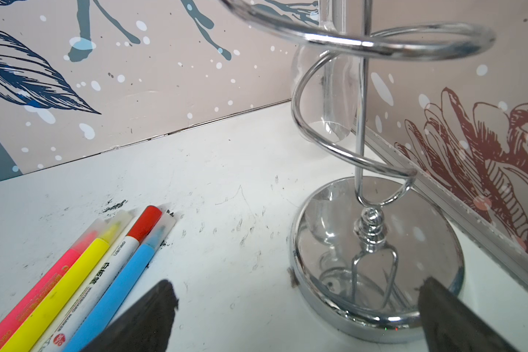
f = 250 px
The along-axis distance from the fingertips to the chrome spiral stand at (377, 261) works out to 82 millimetres.
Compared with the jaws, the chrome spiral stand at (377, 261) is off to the right.
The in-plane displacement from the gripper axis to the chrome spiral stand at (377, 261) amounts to 66 millimetres right and 80 millimetres down.
